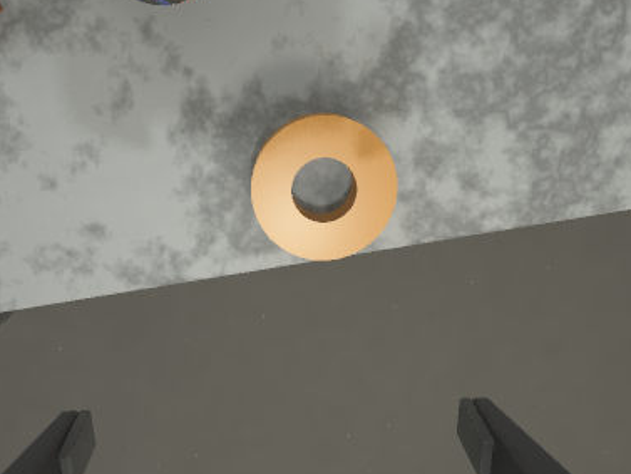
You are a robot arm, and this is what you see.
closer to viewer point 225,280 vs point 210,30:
Point 210,30.
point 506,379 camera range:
113 cm.
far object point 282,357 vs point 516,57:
Point 282,357.
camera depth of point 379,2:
29 cm.
